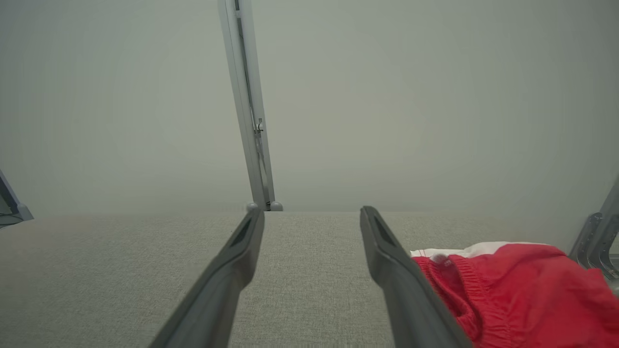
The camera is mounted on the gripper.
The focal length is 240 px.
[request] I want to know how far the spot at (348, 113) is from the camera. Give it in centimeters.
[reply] Around 64 cm.
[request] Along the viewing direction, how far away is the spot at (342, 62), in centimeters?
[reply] Around 59 cm.
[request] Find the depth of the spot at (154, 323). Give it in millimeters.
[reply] Around 239 mm.
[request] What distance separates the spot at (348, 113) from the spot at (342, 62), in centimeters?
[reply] Around 12 cm.
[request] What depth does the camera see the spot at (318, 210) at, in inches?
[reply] Around 30 in.
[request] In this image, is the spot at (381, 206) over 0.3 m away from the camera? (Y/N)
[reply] Y.
